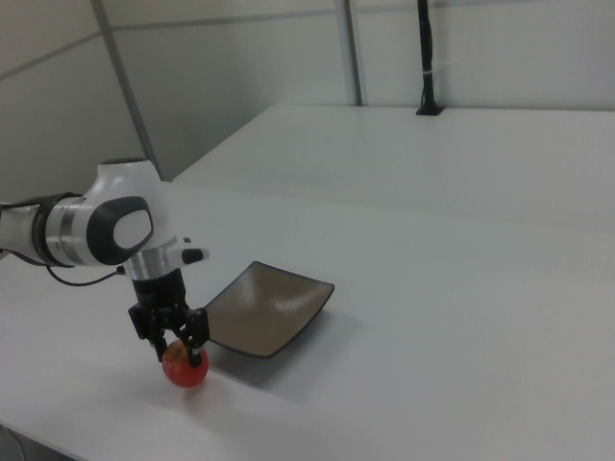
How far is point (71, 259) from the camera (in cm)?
78.2
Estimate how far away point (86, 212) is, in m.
0.76
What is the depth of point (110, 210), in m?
0.76
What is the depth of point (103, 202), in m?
0.77
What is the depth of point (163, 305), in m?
0.90
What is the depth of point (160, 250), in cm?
86.6
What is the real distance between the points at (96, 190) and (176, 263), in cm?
16.6
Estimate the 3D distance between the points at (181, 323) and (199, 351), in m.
0.06
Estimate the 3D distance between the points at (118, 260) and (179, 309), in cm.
16.1
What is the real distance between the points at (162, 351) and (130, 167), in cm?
33.7
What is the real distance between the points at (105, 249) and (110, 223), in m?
0.04
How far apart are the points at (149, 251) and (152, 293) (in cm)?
7.3
